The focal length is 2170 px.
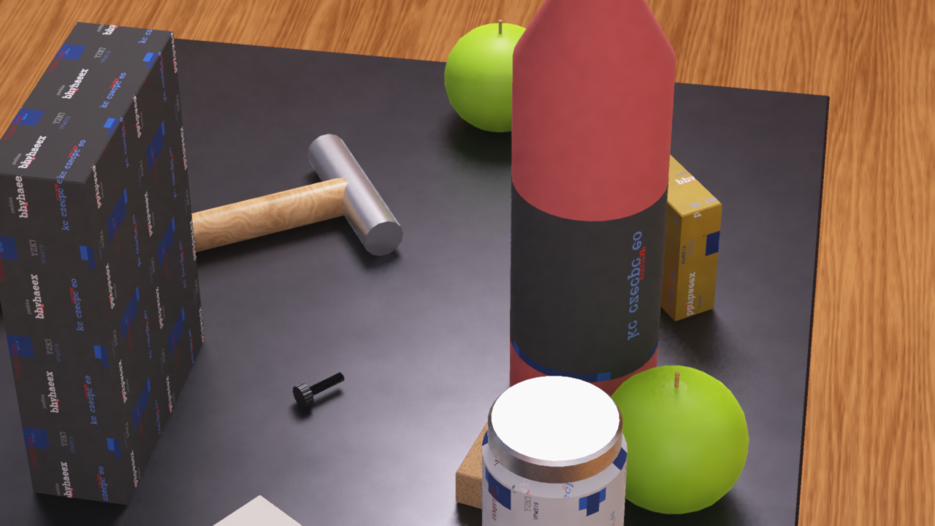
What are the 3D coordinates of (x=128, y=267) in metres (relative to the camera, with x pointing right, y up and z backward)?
(-0.184, -0.002, -1.180)

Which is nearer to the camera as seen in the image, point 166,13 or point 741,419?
point 741,419

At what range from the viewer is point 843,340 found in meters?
2.307

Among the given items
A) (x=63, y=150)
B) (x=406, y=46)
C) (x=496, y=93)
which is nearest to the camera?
(x=63, y=150)

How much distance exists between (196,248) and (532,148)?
0.320 metres

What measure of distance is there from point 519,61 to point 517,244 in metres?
0.117

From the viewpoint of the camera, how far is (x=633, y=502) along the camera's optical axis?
120.3 centimetres

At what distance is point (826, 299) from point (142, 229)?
1.300 metres

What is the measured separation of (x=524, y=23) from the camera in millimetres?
2830

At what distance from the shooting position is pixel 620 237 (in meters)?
1.190

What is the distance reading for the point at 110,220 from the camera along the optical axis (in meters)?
1.140

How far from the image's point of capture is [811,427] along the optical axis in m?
2.197

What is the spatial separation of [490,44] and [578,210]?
0.337 m

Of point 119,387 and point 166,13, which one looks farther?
point 166,13

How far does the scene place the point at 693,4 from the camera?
286.7cm

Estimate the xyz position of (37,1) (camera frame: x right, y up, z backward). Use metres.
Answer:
(-0.571, 0.347, -2.880)

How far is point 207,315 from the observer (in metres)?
1.365
